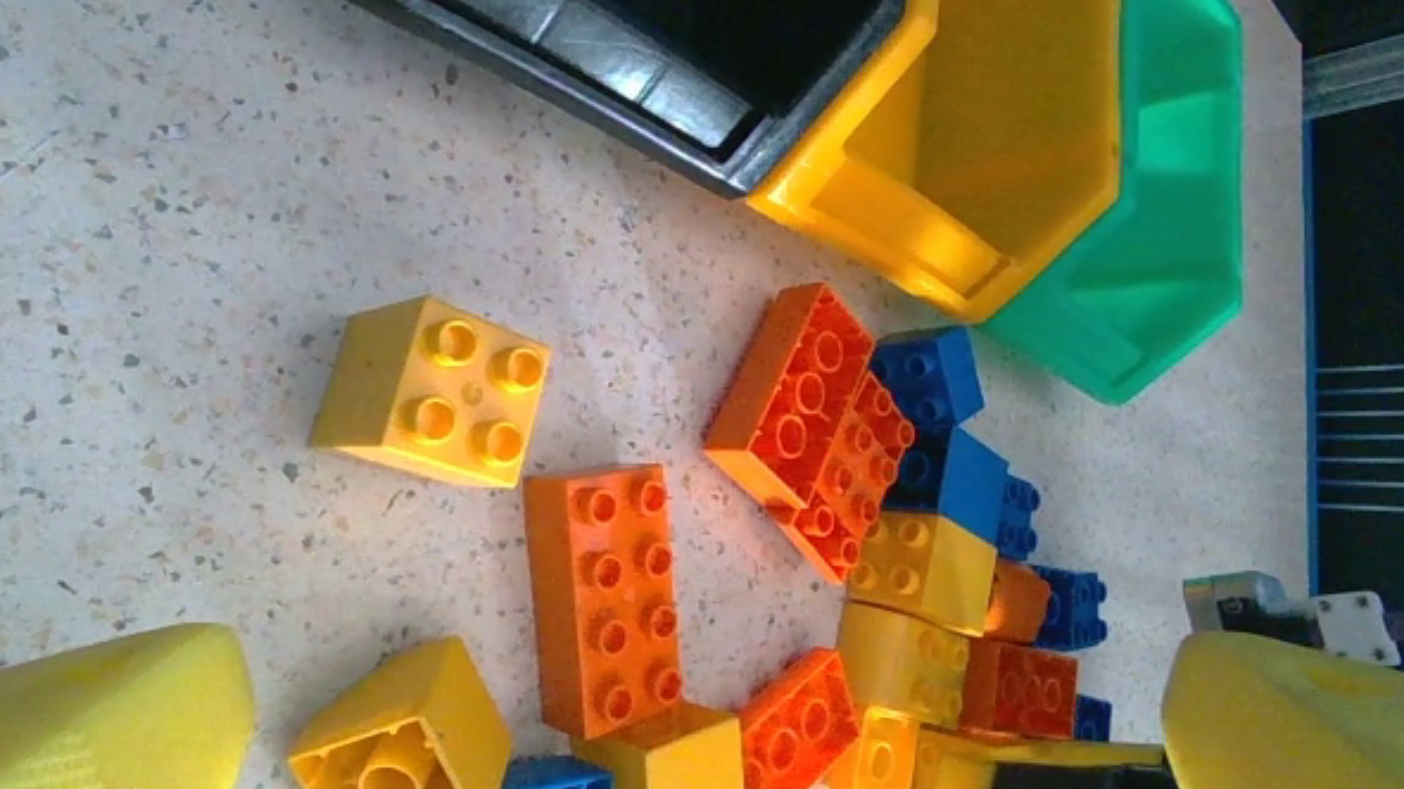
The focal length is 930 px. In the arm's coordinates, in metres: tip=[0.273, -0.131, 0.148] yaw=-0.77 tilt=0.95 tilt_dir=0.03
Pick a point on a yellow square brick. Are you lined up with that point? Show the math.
Yellow square brick: pixel (431, 390)
Where the gripper would land if lowered vertically: (248, 571)
Offset right in the picture ≈ 0.020 m
Offset up in the picture ≈ 0.036 m
Picture right, in the arm's axes = (cos(yaw), sin(yaw)) = (cos(-0.77), sin(-0.77)) = (0.718, -0.696)
Picture up, in the arm's axes = (-sin(yaw), cos(yaw)) = (0.696, 0.718)
Move = offset right × picture right + offset up × picture up = 0.020 × (0.718, -0.696) + 0.036 × (0.696, 0.718) = (0.039, 0.012) m
Target = tip + move = (0.273, -0.131) + (0.039, 0.012) = (0.312, -0.119) m
Length of the move = √(0.039² + 0.012²) = 0.041 m
Lined up (within 0.02 m)? 0.041 ≥ 0.02, so no
